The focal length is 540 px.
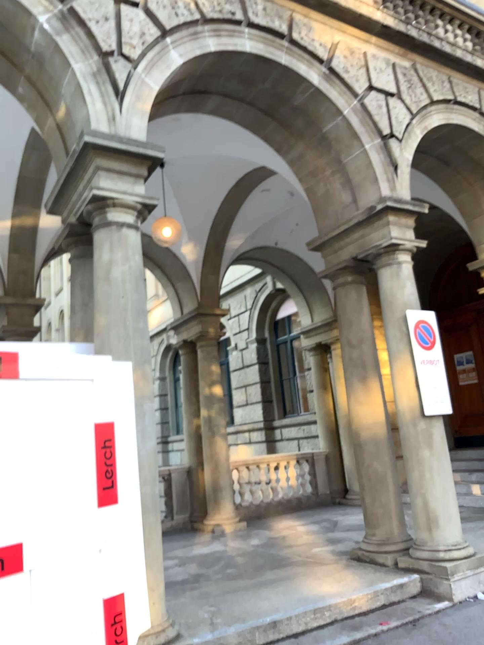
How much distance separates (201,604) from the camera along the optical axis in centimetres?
426

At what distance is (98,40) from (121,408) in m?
2.81

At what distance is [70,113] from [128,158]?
1.02 metres

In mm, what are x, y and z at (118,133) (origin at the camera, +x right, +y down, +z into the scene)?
(-917, -1364, 4055)

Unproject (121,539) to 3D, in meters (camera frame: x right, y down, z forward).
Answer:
(-0.73, 1.36, 3.30)

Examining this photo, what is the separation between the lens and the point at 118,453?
336 cm

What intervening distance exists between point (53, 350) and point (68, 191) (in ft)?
6.09

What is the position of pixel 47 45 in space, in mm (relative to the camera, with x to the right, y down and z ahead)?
(-1496, -2097, 4199)

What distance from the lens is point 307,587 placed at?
15.1 ft

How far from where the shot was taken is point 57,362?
3.16 meters

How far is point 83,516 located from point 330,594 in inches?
93.7

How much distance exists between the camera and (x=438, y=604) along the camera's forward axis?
4500 millimetres

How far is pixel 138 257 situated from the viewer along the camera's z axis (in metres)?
3.95

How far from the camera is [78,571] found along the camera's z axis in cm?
300

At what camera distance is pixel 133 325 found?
3.81 meters

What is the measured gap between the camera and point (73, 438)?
318 centimetres

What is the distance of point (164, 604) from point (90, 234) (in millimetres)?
2890
